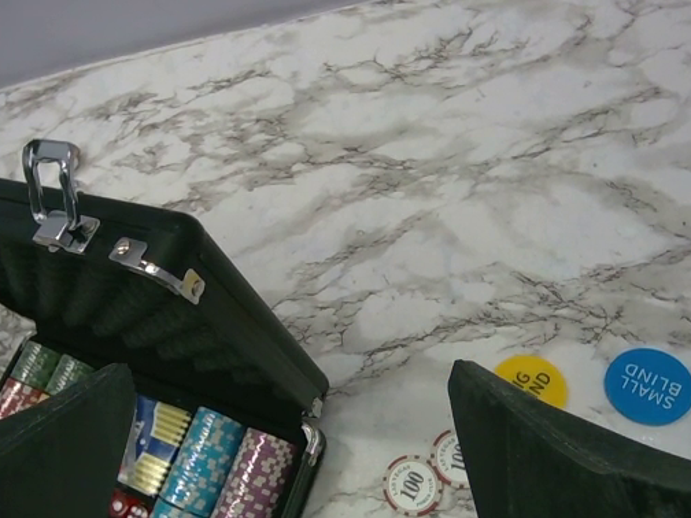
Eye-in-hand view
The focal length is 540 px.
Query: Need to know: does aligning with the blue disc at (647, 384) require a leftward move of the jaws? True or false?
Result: false
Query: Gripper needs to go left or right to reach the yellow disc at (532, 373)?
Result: right
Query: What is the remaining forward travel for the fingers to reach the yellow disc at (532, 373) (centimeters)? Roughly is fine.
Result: 12
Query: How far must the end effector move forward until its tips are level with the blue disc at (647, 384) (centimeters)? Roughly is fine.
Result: 10
